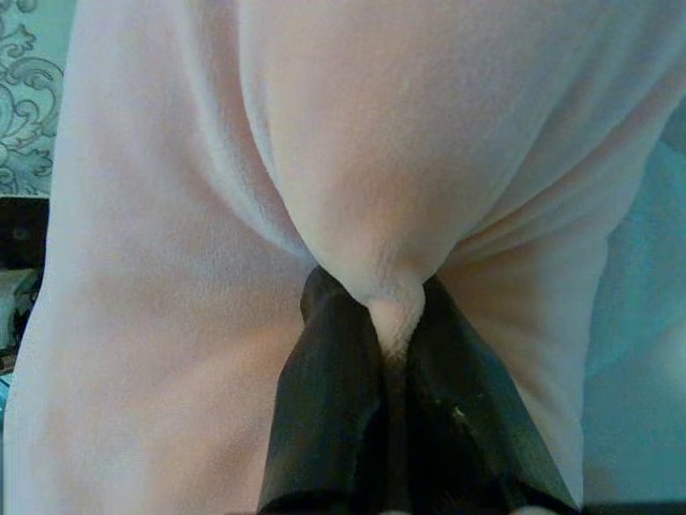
### quick check: the surface at (244,387) or the surface at (393,365) closer to cam?
1. the surface at (244,387)
2. the surface at (393,365)
2. the surface at (393,365)

### quick check: the surface at (252,357) or the surface at (656,93) closer to cam?
1. the surface at (252,357)
2. the surface at (656,93)
2. the surface at (656,93)

### quick check: the surface at (343,271) or the surface at (583,268) closer to cam?
1. the surface at (583,268)
2. the surface at (343,271)
2. the surface at (343,271)

### distance from camera to the surface at (221,308)?
1. 10.2 centimeters
2. 20.7 centimeters
3. 5.0 centimeters
4. 41.9 centimeters
1. 10.2 centimeters

### So how far is the surface at (583,268) from the surface at (343,271)?
1. 7.3 centimeters
2. 4.2 centimeters
1. 7.3 centimeters

### Using depth, how far is the surface at (221,308) from the surface at (252,357) (cm)?
1.4 centimeters

